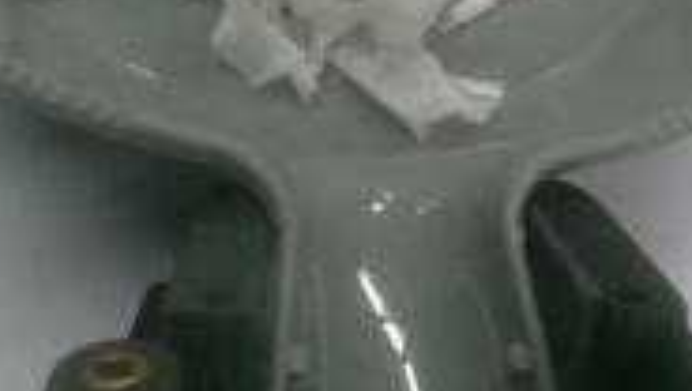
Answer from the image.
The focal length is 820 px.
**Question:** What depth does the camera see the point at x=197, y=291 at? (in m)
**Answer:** Approximately 0.074m

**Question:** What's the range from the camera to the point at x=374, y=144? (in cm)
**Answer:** Approximately 11.5cm

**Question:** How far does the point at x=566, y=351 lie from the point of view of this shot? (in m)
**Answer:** Approximately 0.077m

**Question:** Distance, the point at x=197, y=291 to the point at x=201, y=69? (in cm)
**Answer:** Approximately 5.2cm

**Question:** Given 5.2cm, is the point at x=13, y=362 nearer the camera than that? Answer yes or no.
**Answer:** No

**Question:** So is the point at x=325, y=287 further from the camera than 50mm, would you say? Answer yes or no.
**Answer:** Yes

